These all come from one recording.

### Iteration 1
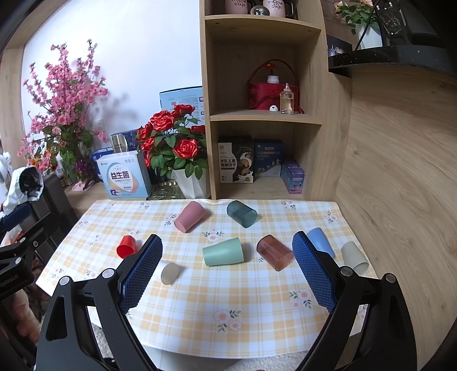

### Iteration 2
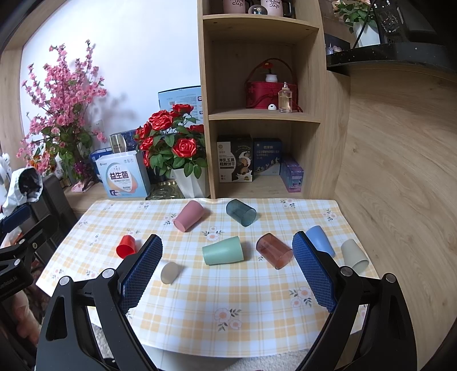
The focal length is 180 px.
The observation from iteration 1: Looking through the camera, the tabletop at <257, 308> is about 35.2 cm away.
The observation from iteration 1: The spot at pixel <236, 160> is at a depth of 86.5 cm.
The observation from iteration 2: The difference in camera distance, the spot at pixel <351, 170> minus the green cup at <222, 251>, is 10.2 cm.
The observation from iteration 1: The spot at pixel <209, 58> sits 49.6 cm from the camera.
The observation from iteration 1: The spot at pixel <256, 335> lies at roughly 29.0 cm from the camera.
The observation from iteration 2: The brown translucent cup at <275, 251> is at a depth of 43.4 cm.
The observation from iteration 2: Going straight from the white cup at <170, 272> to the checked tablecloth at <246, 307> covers 21.4 cm.
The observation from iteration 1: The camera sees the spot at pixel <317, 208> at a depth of 66.7 cm.
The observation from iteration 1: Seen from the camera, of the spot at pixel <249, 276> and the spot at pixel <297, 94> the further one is the spot at pixel <297, 94>.
